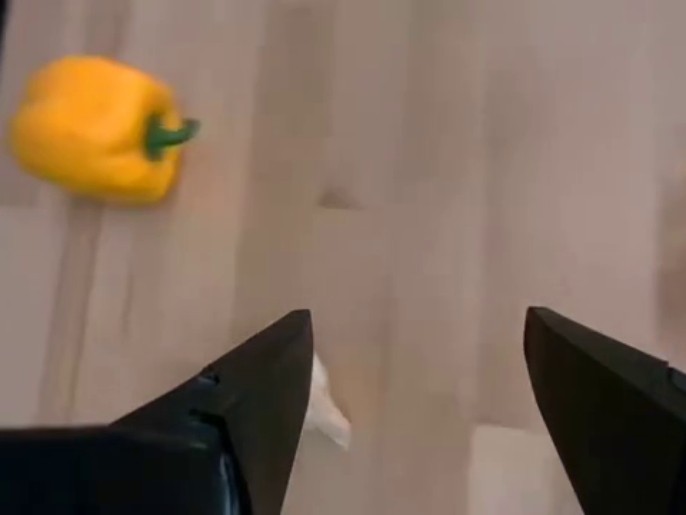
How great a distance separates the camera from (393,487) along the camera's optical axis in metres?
0.248

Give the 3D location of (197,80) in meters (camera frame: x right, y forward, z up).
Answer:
(-0.093, 0.304, 0.113)

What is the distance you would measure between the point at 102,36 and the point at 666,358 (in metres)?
0.398

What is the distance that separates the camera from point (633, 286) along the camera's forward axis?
0.785 feet

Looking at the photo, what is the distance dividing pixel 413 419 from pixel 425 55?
21.3 centimetres

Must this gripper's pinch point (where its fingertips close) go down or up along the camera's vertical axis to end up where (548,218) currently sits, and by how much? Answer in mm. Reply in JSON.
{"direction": "up", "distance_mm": 41}

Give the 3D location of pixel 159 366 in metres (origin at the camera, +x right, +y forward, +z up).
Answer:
(-0.109, 0.282, -0.065)

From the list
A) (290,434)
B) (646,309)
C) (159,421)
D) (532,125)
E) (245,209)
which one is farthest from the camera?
(245,209)

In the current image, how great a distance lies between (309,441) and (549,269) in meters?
0.163

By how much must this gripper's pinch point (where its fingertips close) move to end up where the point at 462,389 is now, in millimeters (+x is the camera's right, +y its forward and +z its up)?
(48, 140, -53)

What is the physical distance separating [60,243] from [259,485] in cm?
28.8

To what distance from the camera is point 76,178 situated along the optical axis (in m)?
0.241

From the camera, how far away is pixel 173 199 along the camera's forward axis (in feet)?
0.968

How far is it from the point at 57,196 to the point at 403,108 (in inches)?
9.03

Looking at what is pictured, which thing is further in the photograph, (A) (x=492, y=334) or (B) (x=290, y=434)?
(A) (x=492, y=334)

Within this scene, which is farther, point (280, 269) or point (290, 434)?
point (280, 269)

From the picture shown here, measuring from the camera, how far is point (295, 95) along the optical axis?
0.290 m

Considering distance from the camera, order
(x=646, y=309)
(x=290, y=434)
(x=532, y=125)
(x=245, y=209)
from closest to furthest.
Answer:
(x=290, y=434), (x=646, y=309), (x=532, y=125), (x=245, y=209)

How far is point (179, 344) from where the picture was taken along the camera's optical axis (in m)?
0.281

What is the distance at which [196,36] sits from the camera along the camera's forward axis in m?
0.309

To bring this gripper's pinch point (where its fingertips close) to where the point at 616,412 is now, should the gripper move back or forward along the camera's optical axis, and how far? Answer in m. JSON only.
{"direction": "back", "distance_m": 0.040}

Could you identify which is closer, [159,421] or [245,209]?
[159,421]

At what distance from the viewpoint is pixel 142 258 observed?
0.294m

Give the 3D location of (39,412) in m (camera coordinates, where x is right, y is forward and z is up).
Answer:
(-0.185, 0.292, -0.095)

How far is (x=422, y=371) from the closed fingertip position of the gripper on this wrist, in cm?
15.4

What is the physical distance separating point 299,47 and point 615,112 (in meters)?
0.192

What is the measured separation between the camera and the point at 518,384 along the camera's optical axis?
243mm
